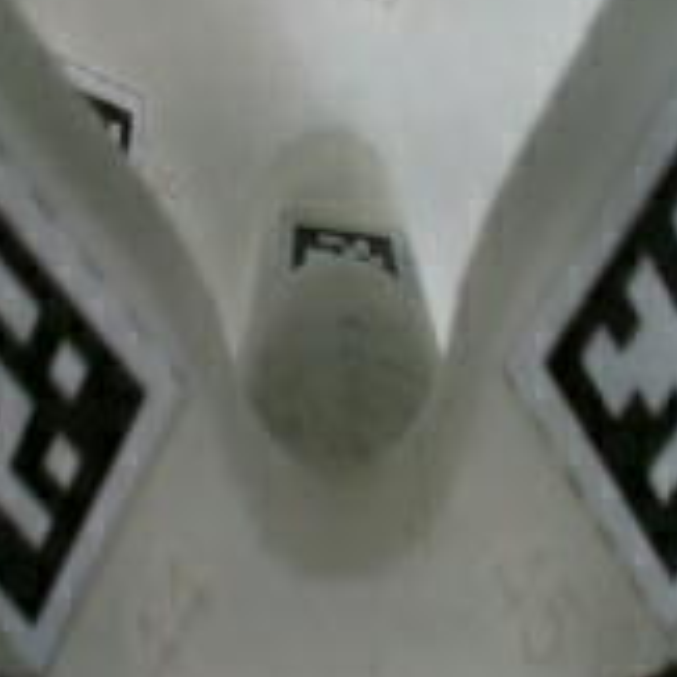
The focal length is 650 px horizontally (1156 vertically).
In the real scene, pixel (201, 238) and pixel (321, 110) are separated by 3.6 centimeters, point to point.
The distance between the camera and pixel (238, 301) comes out to 17.1 centimeters.
As the crow flies, pixel (238, 301) to pixel (101, 72) is 4.6 centimeters.
Judging by eye, pixel (101, 72) is 15.7 centimeters from the camera.
The depth of pixel (446, 97) is 16.1 centimeters.
Between pixel (93, 463) and pixel (201, 238), the one more in the foreground is pixel (93, 463).
Relative to the camera, pixel (218, 68) sits at a depth of 15.8 centimeters.
From the lens, pixel (321, 110) is about 16.1 centimeters away.
